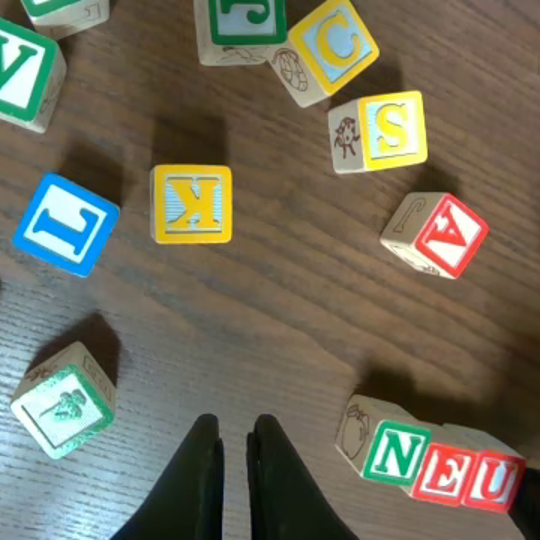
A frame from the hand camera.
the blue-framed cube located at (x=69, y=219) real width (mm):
30
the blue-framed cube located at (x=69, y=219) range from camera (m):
0.179
